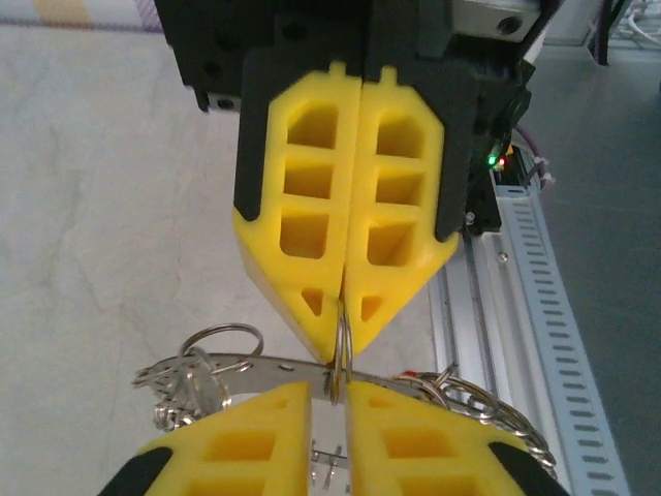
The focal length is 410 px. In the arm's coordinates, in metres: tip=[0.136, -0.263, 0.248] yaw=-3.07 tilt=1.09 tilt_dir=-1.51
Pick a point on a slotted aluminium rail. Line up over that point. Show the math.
Slotted aluminium rail: pixel (537, 310)
Spot straight below the gripper: below the picture
Offset right in the picture: about 0.197 m
Offset up in the picture: about 0.147 m
Picture right, in the arm's axes = (cos(yaw), sin(yaw)) = (cos(-3.07), sin(-3.07)) = (-0.997, -0.072)
Picture up, in the arm's axes = (-sin(yaw), cos(yaw)) = (0.072, -0.997)
Move = offset right * picture right + offset up * picture up = 0.197 * (-0.997, -0.072) + 0.147 * (0.072, -0.997) = (-0.186, -0.161) m
Target = tip + move = (0.136, -0.263) + (-0.186, -0.161) = (-0.050, -0.424) m
Distance to move = sqrt((-0.186)^2 + (-0.161)^2) = 0.246 m
Lined up to begin with (within 0.02 m)? 0.246 >= 0.02, so no
